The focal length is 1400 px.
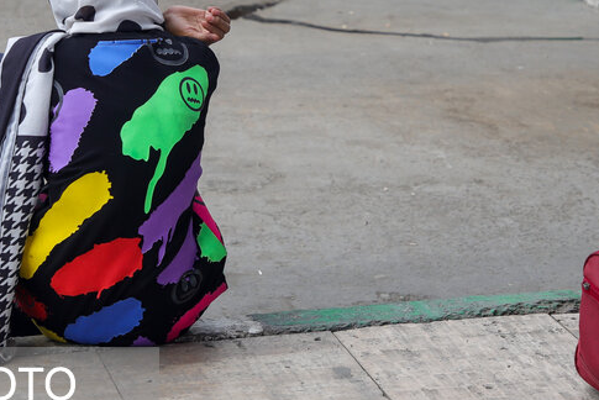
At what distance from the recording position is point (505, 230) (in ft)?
13.9

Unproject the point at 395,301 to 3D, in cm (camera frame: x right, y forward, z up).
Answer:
(26, 376, -27)

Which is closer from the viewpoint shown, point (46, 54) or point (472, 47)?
point (46, 54)

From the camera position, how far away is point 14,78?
285cm

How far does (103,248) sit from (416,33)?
3637 millimetres

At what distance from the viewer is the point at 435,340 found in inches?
126

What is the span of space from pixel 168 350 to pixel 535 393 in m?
0.80

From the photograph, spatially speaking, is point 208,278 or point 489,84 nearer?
point 208,278

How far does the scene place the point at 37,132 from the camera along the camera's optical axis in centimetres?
283

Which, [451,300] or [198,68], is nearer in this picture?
[198,68]

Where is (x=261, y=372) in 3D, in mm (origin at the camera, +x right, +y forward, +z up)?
(-81, 3003, -368)

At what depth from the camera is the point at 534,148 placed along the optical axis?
493cm

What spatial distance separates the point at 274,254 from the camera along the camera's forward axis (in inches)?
160

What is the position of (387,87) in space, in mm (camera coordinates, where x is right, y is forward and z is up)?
(350, 5568, 452)

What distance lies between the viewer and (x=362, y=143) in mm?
4941

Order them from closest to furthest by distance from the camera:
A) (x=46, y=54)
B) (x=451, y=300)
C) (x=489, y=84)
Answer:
(x=46, y=54) < (x=451, y=300) < (x=489, y=84)

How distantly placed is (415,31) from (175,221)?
3.56m

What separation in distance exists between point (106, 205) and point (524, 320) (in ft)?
3.54

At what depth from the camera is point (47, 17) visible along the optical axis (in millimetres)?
6299

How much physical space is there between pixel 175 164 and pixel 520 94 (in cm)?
287

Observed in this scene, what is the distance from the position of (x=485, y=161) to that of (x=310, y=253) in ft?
3.27

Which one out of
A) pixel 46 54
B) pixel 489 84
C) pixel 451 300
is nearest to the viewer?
pixel 46 54

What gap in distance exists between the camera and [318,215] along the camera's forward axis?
14.2ft
